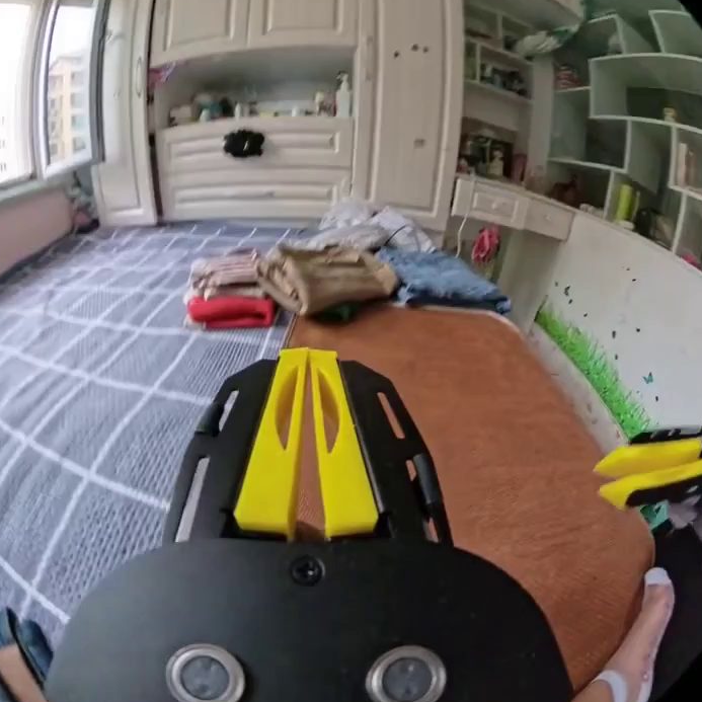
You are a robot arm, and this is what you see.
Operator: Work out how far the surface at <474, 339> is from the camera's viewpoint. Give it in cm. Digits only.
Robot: 104
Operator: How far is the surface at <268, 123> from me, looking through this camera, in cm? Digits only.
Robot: 154
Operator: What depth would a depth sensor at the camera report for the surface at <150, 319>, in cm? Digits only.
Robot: 91
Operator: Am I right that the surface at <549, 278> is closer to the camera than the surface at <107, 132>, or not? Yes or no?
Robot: no
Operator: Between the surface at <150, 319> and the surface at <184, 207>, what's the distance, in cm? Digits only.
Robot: 148
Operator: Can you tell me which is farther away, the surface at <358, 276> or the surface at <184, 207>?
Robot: surface at <184, 207>
